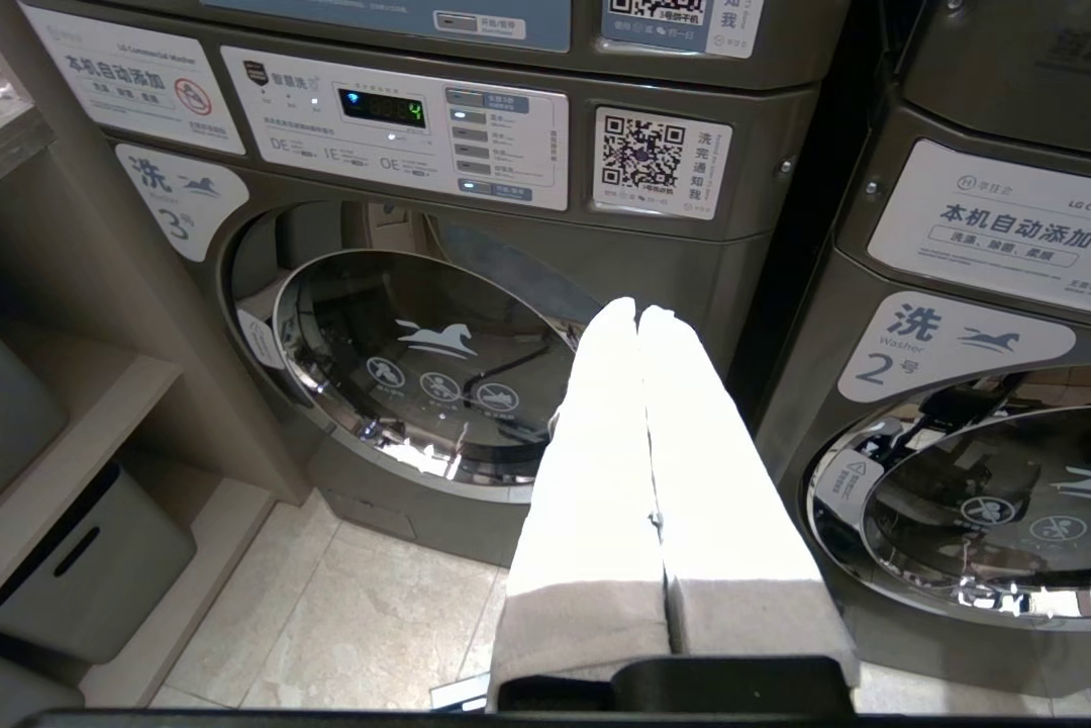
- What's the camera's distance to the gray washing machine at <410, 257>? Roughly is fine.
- The gray washing machine at <410, 257> sits about 27 inches away.
